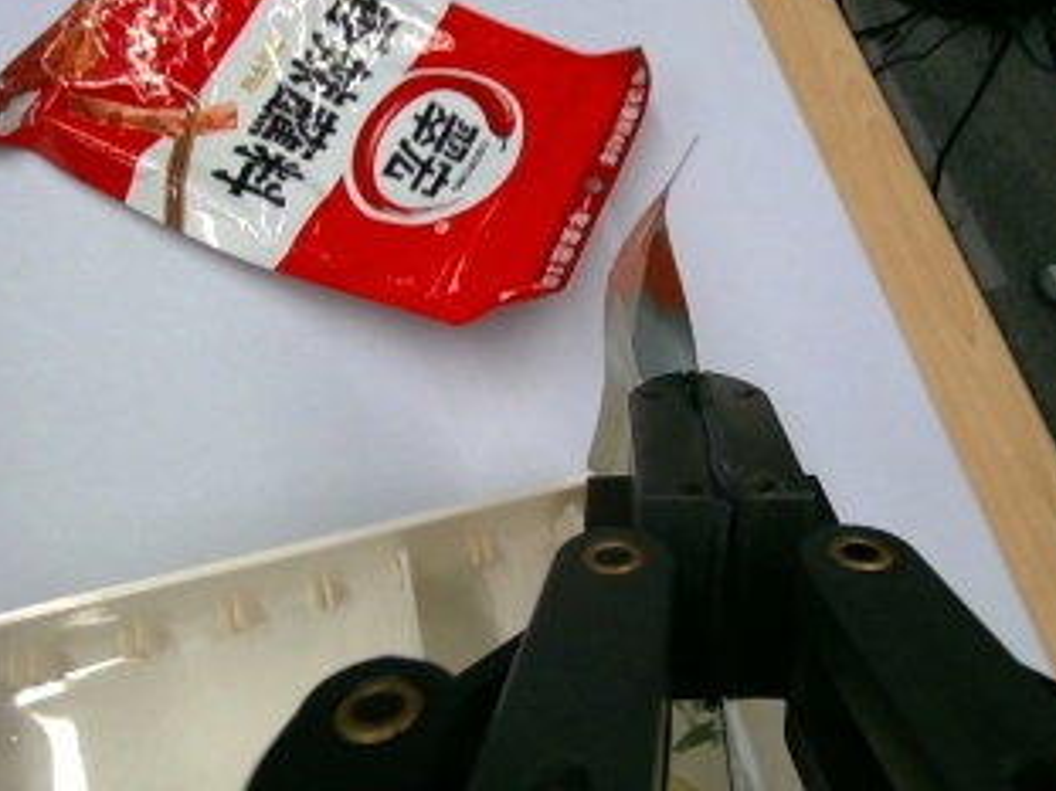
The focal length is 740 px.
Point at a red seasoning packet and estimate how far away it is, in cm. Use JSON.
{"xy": [320, 137], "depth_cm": 29.0}
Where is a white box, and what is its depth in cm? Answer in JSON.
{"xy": [252, 639], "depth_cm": 22.5}
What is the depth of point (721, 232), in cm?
33.3
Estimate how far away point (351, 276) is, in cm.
26.4
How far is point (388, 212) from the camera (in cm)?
28.0
